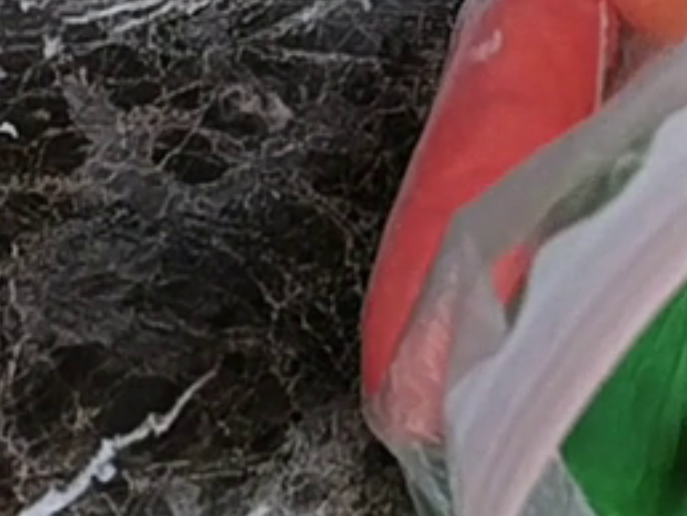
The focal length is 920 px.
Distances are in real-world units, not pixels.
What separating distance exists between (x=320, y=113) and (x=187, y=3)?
0.048m

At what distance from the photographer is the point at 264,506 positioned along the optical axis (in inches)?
8.62

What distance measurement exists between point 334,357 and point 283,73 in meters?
0.079

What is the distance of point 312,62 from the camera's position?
256mm

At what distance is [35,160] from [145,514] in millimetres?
88

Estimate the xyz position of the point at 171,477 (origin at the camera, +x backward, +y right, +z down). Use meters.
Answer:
(-0.211, -0.042, 0.052)

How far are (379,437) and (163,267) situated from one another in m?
0.069

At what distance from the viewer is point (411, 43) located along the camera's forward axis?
0.893ft

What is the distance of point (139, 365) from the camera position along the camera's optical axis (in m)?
0.215

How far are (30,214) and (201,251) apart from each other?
44mm

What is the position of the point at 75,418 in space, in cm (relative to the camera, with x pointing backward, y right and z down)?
(-20.5, -6.3, 3.7)

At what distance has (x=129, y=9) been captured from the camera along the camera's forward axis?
0.235 metres

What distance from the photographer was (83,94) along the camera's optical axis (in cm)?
22.4

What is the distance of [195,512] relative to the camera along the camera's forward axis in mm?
212

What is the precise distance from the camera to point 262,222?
0.780 feet

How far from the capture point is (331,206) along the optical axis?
0.811 ft

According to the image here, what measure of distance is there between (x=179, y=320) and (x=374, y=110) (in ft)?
0.277

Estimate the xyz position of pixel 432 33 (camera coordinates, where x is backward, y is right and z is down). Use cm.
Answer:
(-27.6, 2.7, -6.9)
